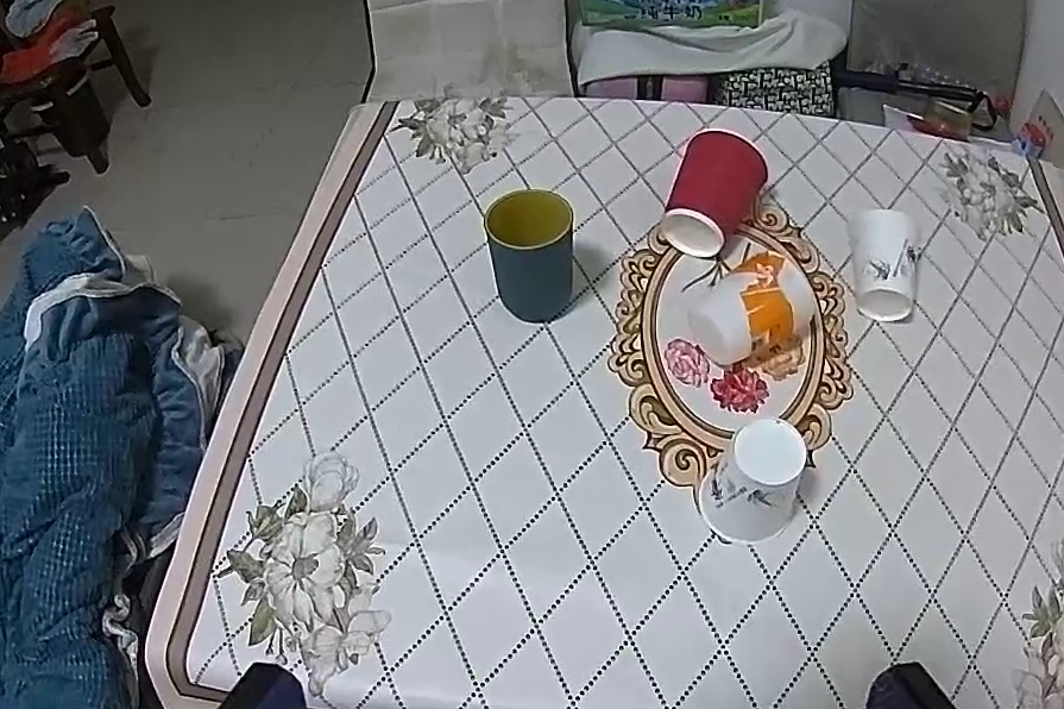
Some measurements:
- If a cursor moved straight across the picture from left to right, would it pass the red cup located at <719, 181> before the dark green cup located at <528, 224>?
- No
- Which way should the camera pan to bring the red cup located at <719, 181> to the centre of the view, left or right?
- Right
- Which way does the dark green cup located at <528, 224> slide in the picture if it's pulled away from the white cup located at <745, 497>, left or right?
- Left
